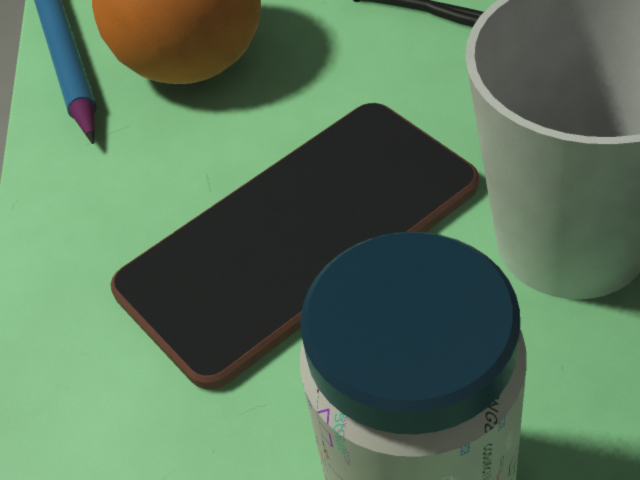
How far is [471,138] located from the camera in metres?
0.441

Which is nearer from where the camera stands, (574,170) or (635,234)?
(574,170)

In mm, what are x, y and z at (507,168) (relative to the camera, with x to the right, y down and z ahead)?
(63, -24, 333)

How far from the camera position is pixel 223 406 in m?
0.367

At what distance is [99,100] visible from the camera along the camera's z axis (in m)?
0.486

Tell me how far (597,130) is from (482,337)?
0.176m

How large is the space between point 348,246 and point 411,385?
16.4cm

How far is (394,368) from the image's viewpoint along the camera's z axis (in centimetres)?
24.2

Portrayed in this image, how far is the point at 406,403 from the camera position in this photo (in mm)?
236

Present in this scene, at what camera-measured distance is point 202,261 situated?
402 mm

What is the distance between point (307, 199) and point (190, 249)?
5.4 cm

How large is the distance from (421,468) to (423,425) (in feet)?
0.059

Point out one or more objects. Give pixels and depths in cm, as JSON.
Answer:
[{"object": "jar", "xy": [414, 362], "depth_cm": 24.2}]

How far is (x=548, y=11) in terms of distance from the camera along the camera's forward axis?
0.358 metres

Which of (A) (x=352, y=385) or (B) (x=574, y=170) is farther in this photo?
(B) (x=574, y=170)

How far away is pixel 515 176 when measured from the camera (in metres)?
0.333

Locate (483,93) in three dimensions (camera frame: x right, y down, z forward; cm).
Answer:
(5.3, -4.7, 31.8)

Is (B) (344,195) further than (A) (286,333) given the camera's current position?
Yes
